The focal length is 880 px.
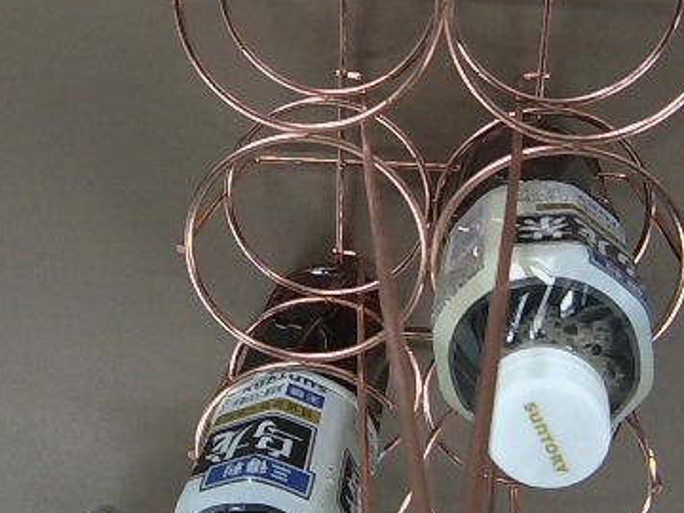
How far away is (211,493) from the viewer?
0.29m

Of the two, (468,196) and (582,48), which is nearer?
(468,196)

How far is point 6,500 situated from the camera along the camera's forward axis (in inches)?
19.49

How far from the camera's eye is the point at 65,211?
43.7 centimetres

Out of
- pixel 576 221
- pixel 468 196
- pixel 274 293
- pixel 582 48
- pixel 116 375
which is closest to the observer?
pixel 576 221

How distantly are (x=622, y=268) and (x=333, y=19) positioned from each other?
18.8 centimetres

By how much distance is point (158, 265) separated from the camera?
0.44 m

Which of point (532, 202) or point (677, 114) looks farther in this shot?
point (677, 114)

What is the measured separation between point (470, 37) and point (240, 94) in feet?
0.36

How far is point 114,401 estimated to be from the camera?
469mm

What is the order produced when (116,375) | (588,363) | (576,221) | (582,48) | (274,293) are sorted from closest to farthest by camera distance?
(588,363)
(576,221)
(582,48)
(274,293)
(116,375)

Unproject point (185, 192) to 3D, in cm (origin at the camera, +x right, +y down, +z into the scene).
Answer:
(-7.6, -3.1, 42.9)

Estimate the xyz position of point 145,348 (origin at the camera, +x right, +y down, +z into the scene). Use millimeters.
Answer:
(-101, 47, 457)

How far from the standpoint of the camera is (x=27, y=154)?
1.408ft

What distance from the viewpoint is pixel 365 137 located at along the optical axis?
400mm

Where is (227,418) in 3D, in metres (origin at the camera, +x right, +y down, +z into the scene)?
(-0.042, 0.059, 0.325)

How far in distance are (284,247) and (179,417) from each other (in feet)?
0.36

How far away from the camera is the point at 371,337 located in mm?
384

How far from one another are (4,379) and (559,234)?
1.051 ft

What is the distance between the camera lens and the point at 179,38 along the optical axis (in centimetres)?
40.4

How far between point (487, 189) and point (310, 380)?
0.10m

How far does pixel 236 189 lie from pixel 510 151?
0.472ft

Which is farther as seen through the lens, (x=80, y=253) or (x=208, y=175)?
(x=80, y=253)
